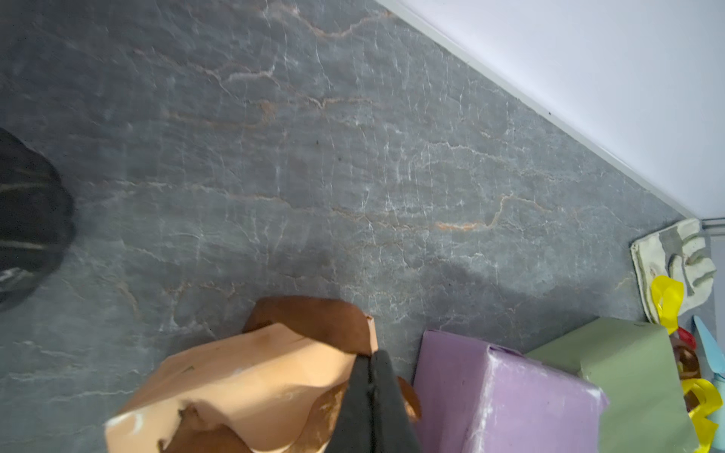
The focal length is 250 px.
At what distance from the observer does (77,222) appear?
0.157 m

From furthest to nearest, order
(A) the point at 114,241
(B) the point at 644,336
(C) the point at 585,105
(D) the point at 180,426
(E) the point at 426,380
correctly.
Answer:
(C) the point at 585,105 → (B) the point at 644,336 → (E) the point at 426,380 → (A) the point at 114,241 → (D) the point at 180,426

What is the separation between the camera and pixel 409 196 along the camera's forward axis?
25.3cm

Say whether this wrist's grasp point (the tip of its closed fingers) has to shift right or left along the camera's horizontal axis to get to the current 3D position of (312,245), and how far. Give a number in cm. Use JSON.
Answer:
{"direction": "left", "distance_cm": 4.4}

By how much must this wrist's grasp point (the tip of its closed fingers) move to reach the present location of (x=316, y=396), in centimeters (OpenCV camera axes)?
(-2.2, 2.2, 1.9)

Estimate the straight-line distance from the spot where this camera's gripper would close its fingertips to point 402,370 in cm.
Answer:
15.7

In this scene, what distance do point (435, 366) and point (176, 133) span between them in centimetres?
25.9

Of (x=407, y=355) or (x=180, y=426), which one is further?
(x=407, y=355)

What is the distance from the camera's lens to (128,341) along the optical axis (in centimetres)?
16.0

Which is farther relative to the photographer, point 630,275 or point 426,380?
point 630,275

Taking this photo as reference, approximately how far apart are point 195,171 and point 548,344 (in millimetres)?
395

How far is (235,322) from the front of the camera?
0.183 meters

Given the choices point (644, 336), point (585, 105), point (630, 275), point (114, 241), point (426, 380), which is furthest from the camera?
point (630, 275)

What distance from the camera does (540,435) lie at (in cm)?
17.6

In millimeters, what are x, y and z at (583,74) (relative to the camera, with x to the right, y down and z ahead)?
(276, -176, 321)

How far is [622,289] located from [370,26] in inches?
19.37

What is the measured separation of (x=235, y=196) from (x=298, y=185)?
4.8cm

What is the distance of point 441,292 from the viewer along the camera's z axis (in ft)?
0.839

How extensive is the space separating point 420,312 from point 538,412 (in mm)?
105

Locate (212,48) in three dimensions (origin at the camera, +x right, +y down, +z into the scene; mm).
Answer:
(-120, -128, 198)

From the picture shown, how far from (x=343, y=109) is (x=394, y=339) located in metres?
0.202

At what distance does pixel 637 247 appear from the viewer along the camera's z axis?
400 millimetres

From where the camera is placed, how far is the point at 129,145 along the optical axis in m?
0.171

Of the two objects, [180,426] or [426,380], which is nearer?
[180,426]

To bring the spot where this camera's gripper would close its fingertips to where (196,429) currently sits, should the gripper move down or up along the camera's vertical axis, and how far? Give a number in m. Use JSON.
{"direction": "down", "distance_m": 0.033}

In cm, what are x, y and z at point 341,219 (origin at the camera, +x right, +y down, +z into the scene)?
(-2.1, -0.3, 22.4)

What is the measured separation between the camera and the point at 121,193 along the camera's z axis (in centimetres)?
16.6
